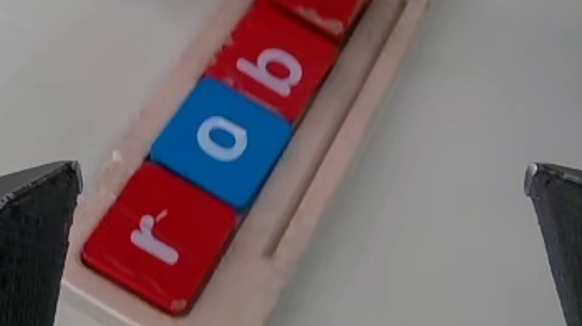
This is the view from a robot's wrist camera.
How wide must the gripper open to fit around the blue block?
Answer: 30 millimetres.
